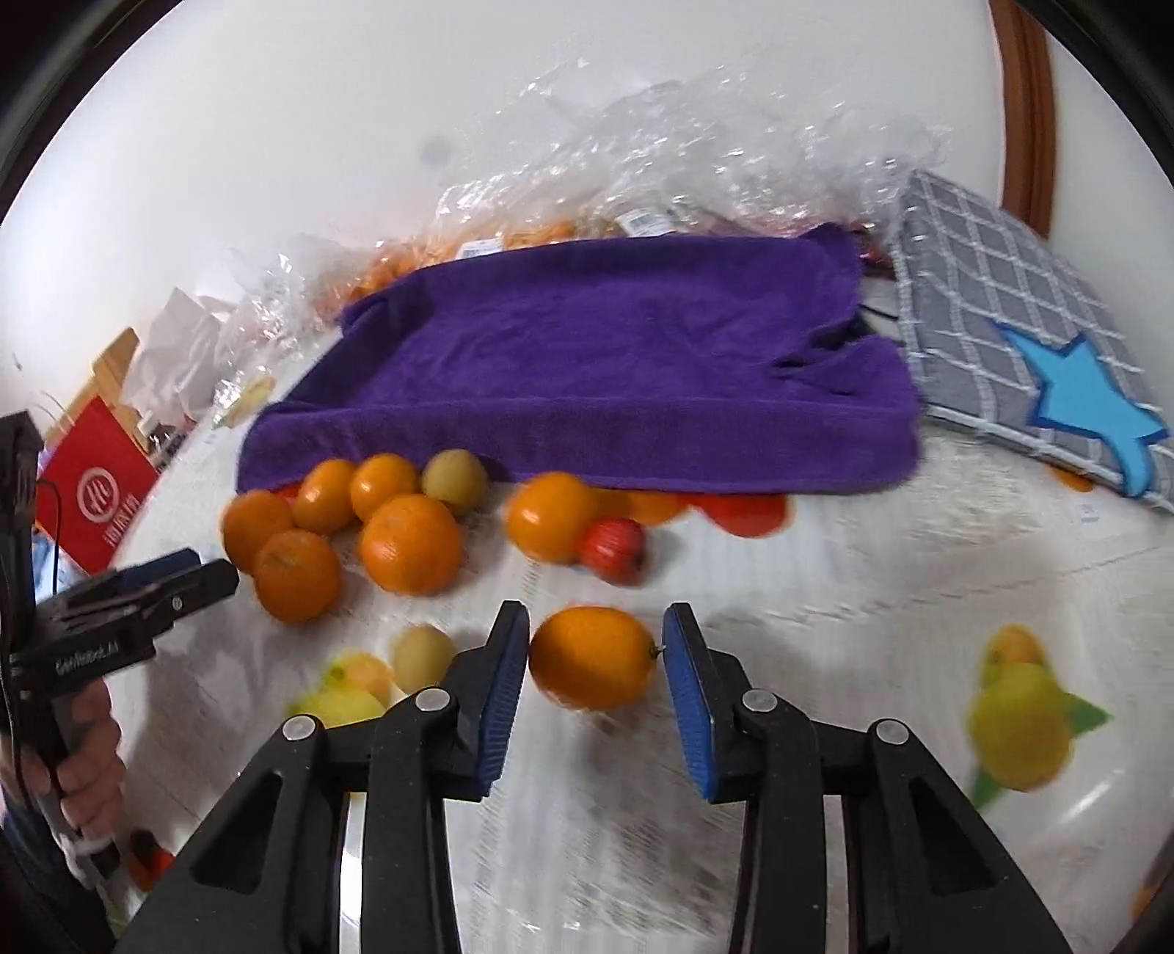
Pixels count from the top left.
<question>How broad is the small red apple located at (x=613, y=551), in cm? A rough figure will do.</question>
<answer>It's about 2 cm across.</answer>
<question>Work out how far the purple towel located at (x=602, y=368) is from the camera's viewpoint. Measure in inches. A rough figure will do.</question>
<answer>Looks like 9 in.</answer>
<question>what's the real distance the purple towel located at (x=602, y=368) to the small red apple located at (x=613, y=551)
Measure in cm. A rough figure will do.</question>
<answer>Estimated: 13 cm.</answer>
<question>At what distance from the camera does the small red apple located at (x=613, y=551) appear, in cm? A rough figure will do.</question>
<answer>Its depth is about 14 cm.</answer>
